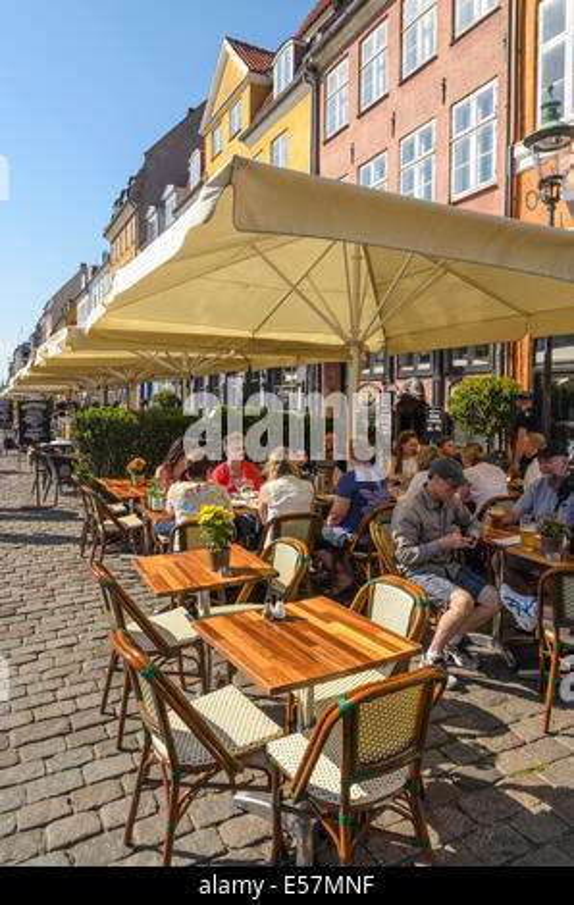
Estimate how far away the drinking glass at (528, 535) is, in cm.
441.4
